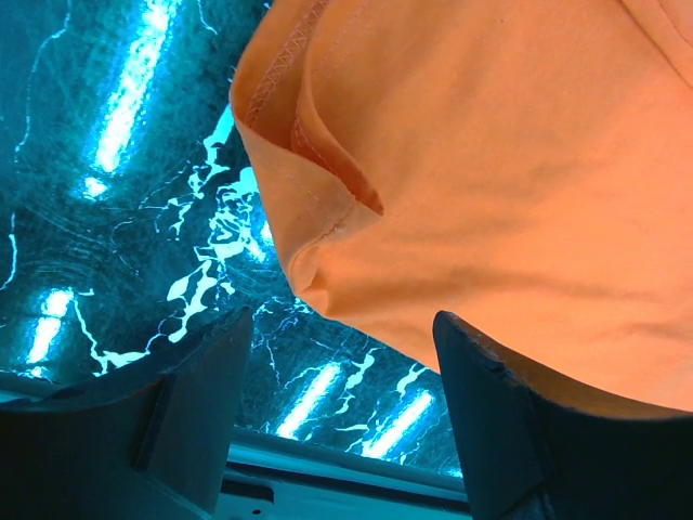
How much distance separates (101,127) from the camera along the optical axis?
6.15 inches

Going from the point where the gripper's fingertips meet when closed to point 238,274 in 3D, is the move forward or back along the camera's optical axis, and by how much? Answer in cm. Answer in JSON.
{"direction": "forward", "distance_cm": 5.2}

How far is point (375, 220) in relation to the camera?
0.544 ft

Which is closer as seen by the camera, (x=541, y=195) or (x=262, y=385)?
(x=541, y=195)

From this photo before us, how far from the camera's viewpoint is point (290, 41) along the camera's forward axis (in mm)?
150

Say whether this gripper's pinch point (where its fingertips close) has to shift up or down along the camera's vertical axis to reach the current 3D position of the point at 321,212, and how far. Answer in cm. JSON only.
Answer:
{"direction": "up", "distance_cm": 3.9}

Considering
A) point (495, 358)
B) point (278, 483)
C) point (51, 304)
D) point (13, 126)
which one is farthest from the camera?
point (278, 483)

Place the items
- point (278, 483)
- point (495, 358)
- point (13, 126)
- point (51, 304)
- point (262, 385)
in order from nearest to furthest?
1. point (495, 358)
2. point (13, 126)
3. point (51, 304)
4. point (262, 385)
5. point (278, 483)

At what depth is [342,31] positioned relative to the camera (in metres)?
0.151

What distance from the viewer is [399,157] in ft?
0.595

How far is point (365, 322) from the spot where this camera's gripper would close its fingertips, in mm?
77

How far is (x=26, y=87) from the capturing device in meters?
0.145

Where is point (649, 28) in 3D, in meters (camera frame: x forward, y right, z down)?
(0.167, 0.121, -0.094)

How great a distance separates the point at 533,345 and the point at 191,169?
0.219 m

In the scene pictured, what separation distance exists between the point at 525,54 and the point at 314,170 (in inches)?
3.87

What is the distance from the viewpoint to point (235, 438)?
26.6 centimetres

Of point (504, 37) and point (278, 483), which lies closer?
point (504, 37)

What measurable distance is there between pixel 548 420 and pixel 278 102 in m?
0.140

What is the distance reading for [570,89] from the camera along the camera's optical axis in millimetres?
178

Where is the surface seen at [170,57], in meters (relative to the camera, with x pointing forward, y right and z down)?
(0.148, -0.063, -0.073)

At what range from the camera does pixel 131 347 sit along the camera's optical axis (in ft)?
0.700

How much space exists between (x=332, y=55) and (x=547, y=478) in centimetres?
14.6

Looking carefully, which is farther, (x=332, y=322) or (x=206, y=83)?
(x=332, y=322)

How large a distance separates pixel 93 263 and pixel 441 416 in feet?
0.756

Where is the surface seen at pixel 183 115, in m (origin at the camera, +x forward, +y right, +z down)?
(0.159, -0.062, -0.056)

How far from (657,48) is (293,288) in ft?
0.600

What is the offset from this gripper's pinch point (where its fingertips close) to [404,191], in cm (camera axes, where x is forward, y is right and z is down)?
(4.1, 2.7, -5.2)
